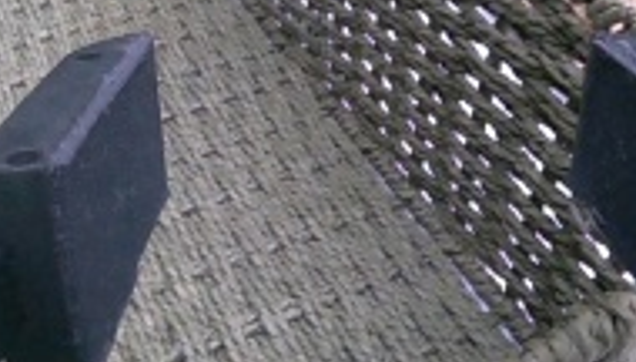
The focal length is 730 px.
### How much distance separates the camera from point (286,11) (cm)?
30.4

### depth of point (28,55)
I need it in cm.
30.5

### Judging from the image, how far is point (433,313) from point (269,276) (cm)?
5.3

### Figure out the depth difference between point (269,276) and the closer point (92,360)
I need it in cm.
15.1

### Can you tell how far point (420,326) is from the camera (cm)?
22.3

### Compare point (28,333) with point (433,313): which one is closer to the camera?
point (28,333)

### Find the real distance, not the image one, between point (286,11) and point (28,333). I need it in cm.
24.1

